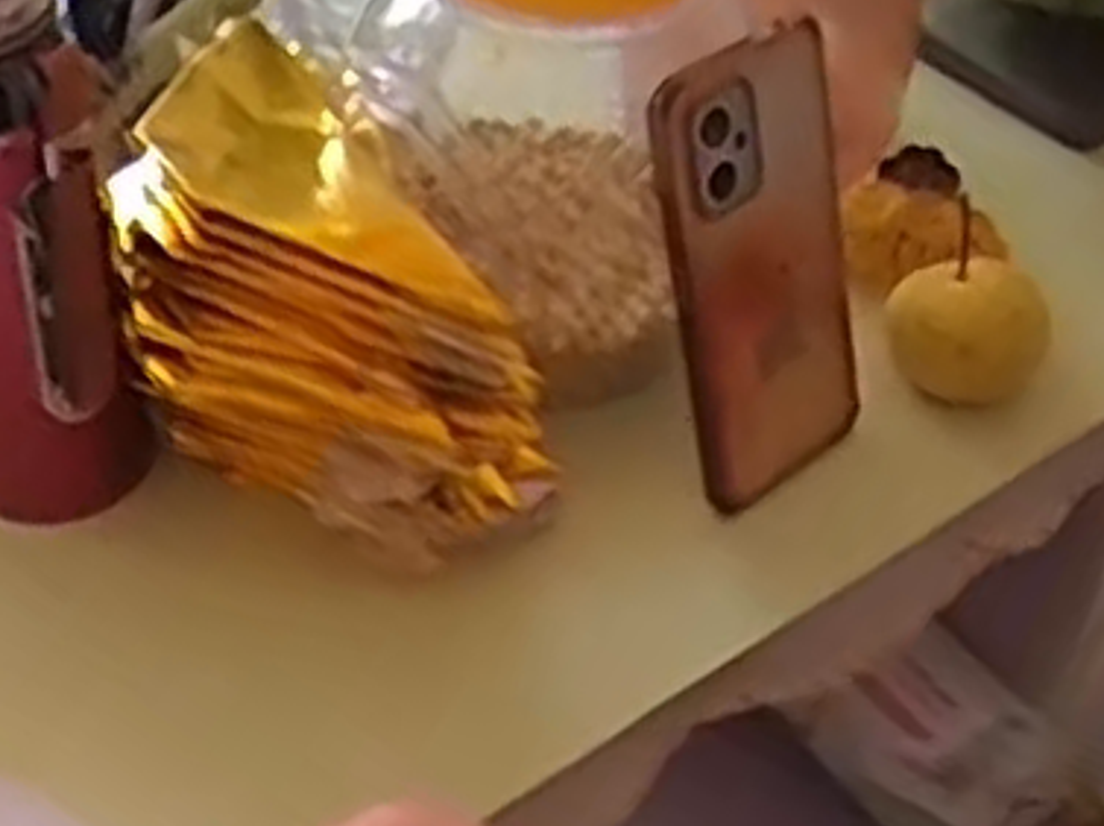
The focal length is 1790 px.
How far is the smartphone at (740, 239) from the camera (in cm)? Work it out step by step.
Edge pixels: (730, 44), (784, 485)
Actual size parallel to the image plane ≈ 15.1 cm
Size in the image = sqrt((784 - 730)^2 + (485 - 44)^2) = 444 px
Depth = focal length * actual size / size in the image = 1790 * 15.1 / 444 = 60.9 cm
